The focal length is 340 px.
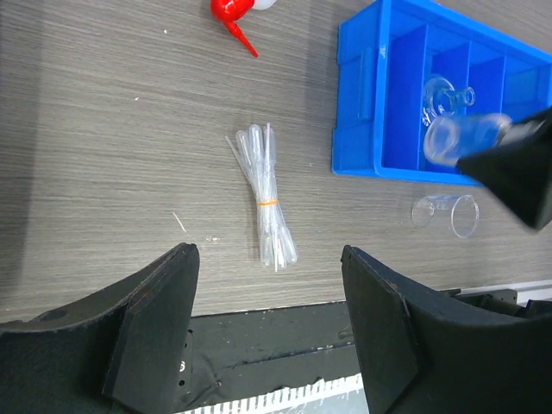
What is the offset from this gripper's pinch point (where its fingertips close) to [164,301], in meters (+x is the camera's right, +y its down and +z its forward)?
(-0.031, 0.010, -0.046)

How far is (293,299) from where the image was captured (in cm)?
41.4

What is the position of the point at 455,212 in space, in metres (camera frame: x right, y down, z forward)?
(0.291, 0.006, 0.546)

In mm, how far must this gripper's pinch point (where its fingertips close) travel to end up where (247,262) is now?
239

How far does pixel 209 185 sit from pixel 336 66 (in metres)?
0.219

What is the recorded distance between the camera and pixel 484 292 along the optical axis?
59.5cm

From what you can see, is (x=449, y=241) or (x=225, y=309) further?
(x=449, y=241)

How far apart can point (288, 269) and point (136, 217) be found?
183 mm

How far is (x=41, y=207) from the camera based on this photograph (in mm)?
290

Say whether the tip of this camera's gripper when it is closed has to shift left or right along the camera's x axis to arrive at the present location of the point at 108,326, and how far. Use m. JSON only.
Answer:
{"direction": "left", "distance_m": 0.031}

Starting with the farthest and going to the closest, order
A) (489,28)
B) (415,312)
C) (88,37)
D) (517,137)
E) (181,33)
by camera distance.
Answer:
(489,28) > (181,33) > (88,37) > (517,137) > (415,312)

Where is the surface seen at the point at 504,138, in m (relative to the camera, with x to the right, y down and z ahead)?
(0.170, -0.052, 0.249)

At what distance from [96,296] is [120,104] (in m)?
0.272

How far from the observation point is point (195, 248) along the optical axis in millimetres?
148

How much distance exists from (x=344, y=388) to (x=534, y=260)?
1.612 ft

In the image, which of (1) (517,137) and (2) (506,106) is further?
(2) (506,106)

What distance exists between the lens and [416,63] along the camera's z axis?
41.1 cm

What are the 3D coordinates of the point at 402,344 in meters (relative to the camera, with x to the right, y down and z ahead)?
(0.030, 0.033, 0.081)

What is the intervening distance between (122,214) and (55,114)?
10.3 centimetres

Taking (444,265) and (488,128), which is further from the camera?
(444,265)

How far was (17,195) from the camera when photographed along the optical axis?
0.282 meters

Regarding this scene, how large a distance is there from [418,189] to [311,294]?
0.228 m

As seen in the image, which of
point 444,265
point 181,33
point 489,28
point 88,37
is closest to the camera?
point 88,37

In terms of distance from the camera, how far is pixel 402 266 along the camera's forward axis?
0.498 metres

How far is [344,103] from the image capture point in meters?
0.405

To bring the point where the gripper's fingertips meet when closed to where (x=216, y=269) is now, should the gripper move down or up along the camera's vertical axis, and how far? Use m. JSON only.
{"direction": "down", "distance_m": 0.047}

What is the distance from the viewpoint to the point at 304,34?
0.395 meters
